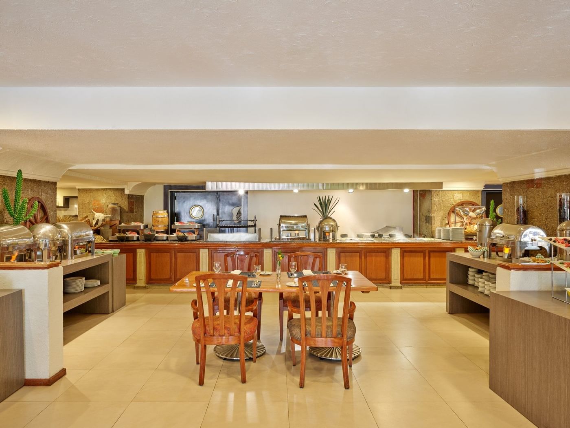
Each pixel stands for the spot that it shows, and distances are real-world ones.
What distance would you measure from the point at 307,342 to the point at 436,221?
6.73 metres

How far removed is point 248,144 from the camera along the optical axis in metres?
3.97

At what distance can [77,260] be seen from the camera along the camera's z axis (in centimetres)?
504

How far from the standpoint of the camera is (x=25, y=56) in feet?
8.29

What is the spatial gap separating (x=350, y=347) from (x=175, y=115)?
278 cm

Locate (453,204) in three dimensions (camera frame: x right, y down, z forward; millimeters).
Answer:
(4112, -224, 9016)

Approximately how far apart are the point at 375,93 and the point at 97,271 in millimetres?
5022

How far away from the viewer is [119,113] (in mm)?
3229

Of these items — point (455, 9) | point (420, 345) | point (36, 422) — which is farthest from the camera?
point (420, 345)

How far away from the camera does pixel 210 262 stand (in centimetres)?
776

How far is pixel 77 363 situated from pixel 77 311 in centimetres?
226

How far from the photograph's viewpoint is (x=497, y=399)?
3.11 metres

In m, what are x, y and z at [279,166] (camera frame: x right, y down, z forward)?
(-0.09, -0.75, 5.88)

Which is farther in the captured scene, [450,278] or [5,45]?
[450,278]

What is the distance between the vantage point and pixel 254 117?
3211 millimetres

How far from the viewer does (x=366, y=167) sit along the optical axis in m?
5.96

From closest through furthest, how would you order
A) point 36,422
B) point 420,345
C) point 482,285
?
point 36,422, point 420,345, point 482,285

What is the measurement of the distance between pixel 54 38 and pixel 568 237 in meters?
4.66

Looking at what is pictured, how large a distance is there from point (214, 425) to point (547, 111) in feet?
12.1

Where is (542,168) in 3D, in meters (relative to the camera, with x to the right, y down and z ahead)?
(3.38, -0.60, 4.85)

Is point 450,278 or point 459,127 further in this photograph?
point 450,278

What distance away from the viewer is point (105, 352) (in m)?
4.20
